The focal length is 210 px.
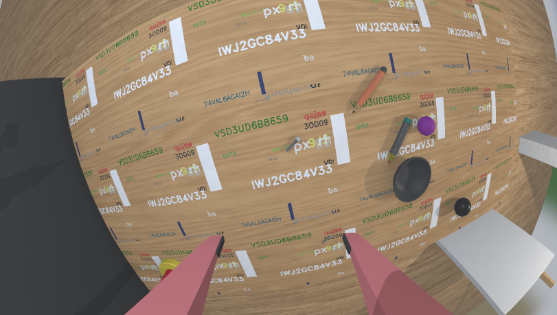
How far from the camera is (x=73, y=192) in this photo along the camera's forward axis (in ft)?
1.168

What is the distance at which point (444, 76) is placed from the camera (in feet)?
1.155

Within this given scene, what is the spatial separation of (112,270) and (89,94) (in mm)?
494

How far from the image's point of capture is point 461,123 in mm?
383

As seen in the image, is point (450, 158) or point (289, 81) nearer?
point (289, 81)

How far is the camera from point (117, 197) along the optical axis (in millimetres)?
424

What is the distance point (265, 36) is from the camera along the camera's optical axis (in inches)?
13.22

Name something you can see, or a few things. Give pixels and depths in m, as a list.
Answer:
- bolt (293, 143): 0.386 m
- bowl (411, 179): 0.416 m
- ball (426, 125): 0.348 m
- marker (370, 88): 0.352 m

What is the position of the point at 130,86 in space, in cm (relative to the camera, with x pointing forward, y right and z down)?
(35.1, -31.9, -15.2)

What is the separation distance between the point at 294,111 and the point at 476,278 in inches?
66.76

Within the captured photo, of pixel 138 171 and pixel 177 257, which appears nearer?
pixel 138 171

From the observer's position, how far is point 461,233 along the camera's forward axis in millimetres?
1230

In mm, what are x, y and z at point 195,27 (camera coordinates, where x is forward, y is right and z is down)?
(325, -161, -250)

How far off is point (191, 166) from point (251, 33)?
0.287 meters

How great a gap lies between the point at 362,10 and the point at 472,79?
356 millimetres

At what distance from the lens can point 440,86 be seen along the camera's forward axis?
35.9 cm

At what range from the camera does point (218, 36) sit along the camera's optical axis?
0.332 m
